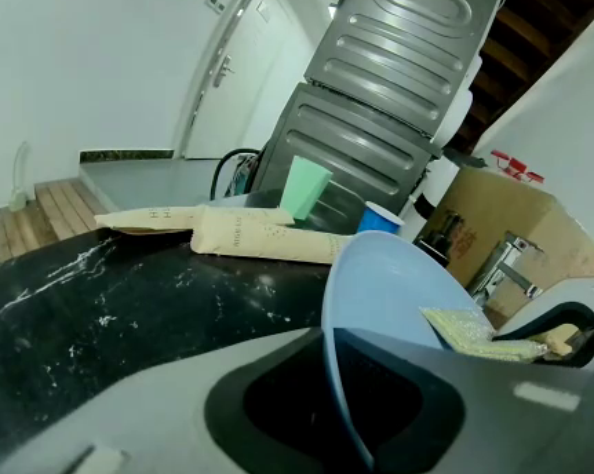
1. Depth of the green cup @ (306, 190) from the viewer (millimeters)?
317 millimeters.
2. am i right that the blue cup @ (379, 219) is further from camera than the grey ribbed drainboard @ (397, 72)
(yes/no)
No.
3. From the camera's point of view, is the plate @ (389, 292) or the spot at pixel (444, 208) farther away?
The spot at pixel (444, 208).
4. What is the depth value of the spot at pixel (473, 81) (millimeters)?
1043 millimeters.
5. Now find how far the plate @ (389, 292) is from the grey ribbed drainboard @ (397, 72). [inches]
25.9 inches.
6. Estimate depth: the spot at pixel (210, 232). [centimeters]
18.5 centimeters.
